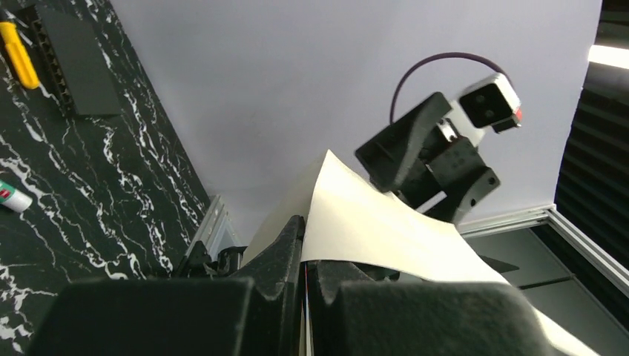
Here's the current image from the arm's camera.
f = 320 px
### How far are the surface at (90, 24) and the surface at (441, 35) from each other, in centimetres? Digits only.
67.1

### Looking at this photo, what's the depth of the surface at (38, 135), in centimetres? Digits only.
42.8

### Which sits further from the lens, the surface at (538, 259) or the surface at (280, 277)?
surface at (538, 259)

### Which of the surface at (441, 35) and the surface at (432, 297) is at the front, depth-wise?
surface at (432, 297)

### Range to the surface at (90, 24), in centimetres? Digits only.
53.9

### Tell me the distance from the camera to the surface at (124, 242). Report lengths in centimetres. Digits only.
53.4

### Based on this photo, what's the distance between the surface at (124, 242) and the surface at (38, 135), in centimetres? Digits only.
20.5

